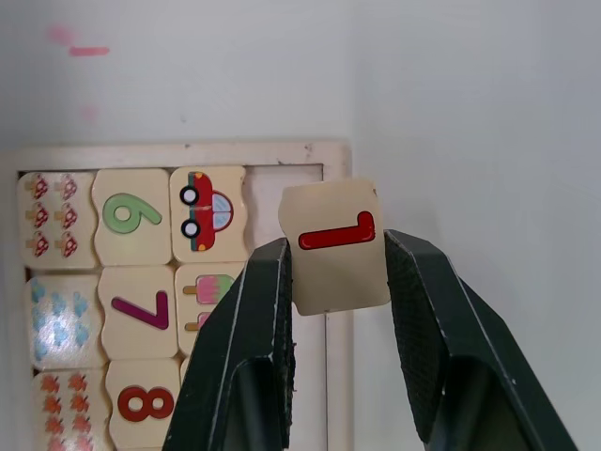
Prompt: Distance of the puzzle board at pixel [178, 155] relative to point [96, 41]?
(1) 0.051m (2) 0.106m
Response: 1

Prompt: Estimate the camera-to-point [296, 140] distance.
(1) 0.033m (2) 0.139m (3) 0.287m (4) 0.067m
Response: 2

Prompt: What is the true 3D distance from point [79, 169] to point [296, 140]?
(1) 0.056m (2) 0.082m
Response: 2

